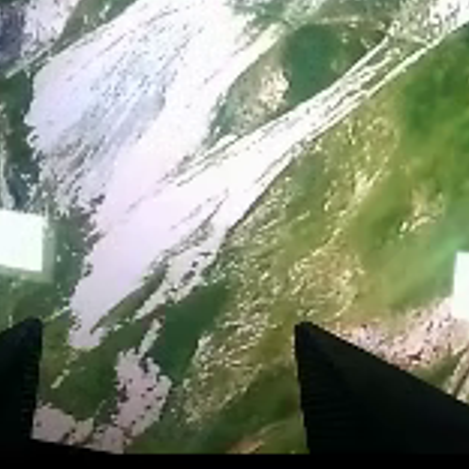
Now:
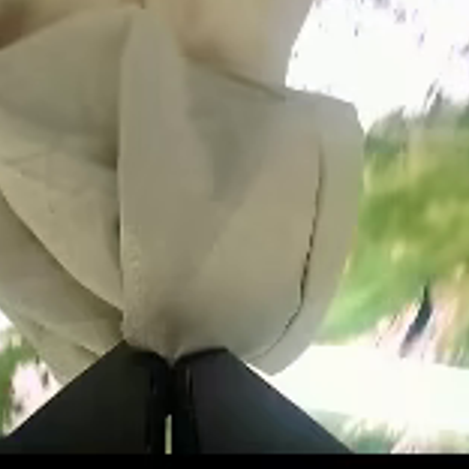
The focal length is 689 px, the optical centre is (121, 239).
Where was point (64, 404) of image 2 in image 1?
on the gripper
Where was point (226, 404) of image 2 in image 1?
on the gripper
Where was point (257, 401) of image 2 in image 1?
on the gripper
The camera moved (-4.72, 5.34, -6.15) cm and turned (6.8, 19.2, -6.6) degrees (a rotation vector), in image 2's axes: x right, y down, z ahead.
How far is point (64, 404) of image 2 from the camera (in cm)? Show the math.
Match in image 1: it moves with the camera, so can't triangulate
Depth by eye ≈ 11.9 cm
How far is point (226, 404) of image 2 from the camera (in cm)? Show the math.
Match in image 1: it moves with the camera, so can't triangulate
Depth by eye ≈ 12.2 cm
